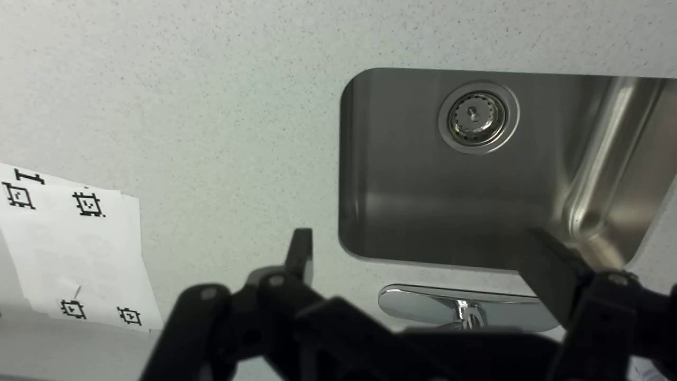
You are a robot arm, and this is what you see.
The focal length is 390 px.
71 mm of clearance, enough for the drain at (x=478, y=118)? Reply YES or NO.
NO.

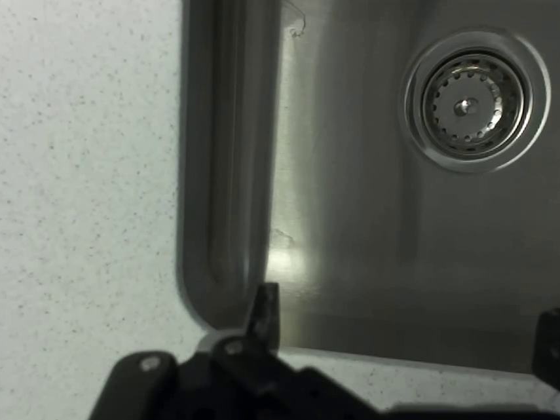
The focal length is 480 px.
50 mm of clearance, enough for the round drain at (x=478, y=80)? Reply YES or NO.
NO.

